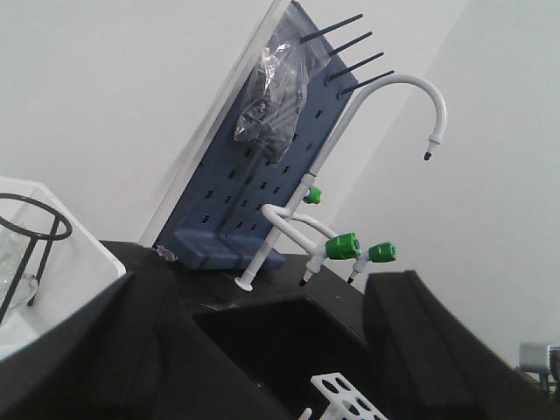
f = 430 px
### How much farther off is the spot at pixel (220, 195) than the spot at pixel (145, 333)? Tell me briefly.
80.4 centimetres, approximately.

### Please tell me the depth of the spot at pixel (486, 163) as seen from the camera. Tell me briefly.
It's about 129.0 centimetres away.

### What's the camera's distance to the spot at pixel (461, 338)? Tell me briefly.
The depth is 8.9 centimetres.

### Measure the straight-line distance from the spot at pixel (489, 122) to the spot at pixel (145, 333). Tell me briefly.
About 140.5 centimetres apart.

